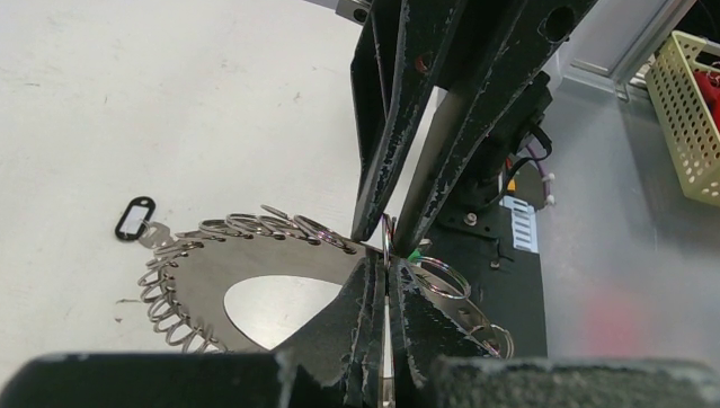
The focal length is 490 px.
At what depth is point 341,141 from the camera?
544 millimetres

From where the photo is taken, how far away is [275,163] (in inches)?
19.84

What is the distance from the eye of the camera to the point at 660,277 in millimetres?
531

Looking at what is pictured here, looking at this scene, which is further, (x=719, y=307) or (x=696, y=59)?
(x=696, y=59)

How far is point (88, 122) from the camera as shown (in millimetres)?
486

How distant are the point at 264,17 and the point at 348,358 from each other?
65.1 centimetres

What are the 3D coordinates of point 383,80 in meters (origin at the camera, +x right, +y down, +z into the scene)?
(0.008, -0.040, 0.157)

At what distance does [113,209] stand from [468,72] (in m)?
0.383

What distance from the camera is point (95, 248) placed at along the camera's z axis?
0.405 m

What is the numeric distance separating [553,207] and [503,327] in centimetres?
18.8

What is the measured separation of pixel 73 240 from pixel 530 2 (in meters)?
0.402

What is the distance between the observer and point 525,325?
453mm

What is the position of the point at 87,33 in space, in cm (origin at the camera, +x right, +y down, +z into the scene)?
(-30.3, -19.0, 56.3)

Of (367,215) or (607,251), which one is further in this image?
(607,251)

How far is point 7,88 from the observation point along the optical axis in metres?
0.493

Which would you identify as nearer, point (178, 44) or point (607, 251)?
point (607, 251)

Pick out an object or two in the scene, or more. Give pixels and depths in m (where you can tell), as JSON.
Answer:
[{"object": "black tag", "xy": [134, 219], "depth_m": 0.427}, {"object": "flat grey plate", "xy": [204, 277]}]

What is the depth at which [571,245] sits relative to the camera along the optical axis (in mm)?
532
